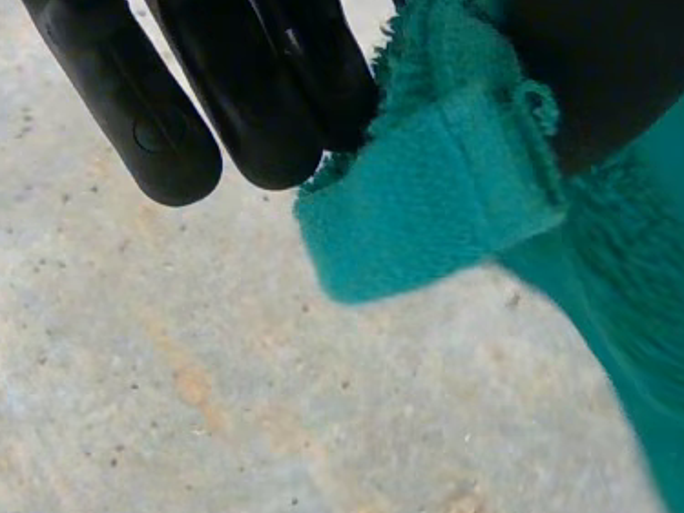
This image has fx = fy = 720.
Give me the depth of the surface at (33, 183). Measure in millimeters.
It's roughly 601 mm from the lens.
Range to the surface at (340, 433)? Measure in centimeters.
Roughly 50.1 cm from the viewpoint.
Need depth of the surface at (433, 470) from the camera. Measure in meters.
0.483 m, roughly.
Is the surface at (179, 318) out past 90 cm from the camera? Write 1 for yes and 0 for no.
0
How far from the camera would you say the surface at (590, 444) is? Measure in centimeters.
The camera is 47.1 cm from the surface at (590, 444).
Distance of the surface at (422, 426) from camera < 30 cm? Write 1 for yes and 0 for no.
0
